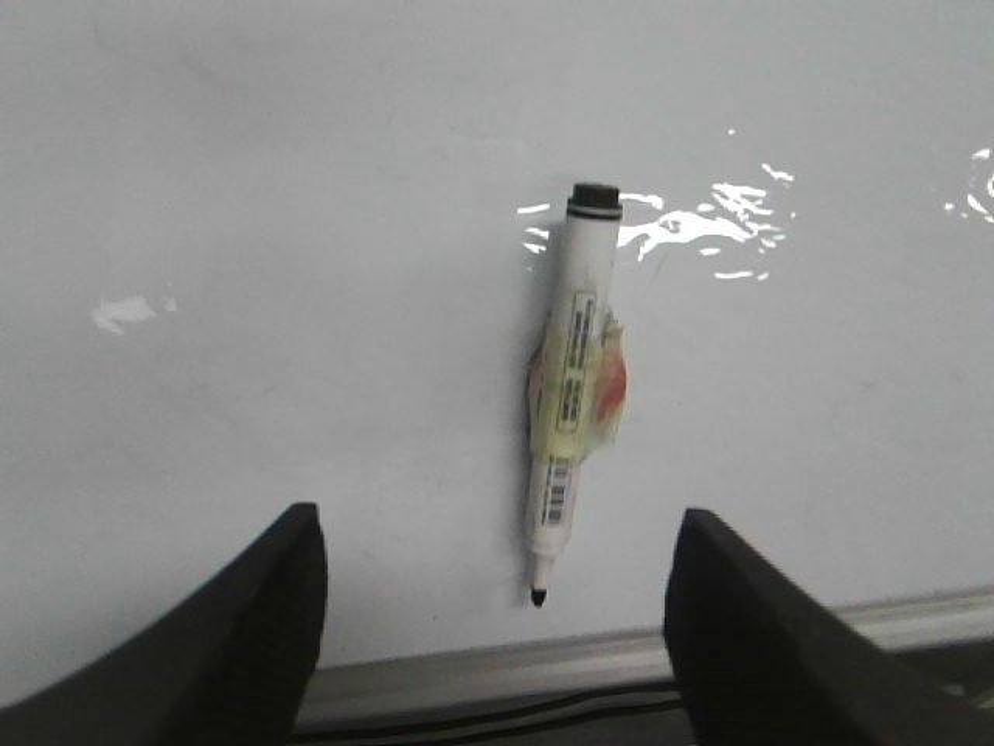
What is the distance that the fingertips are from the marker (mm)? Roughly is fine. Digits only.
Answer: 107
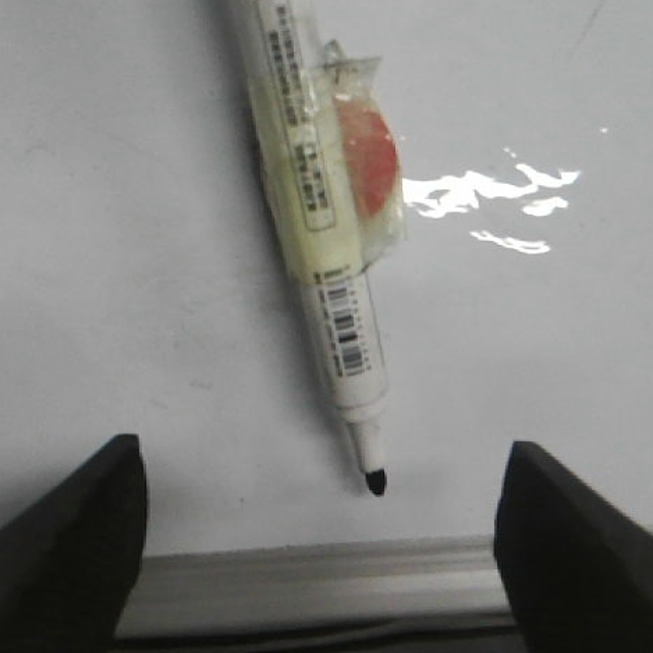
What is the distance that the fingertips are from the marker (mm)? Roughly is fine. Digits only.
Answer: 68
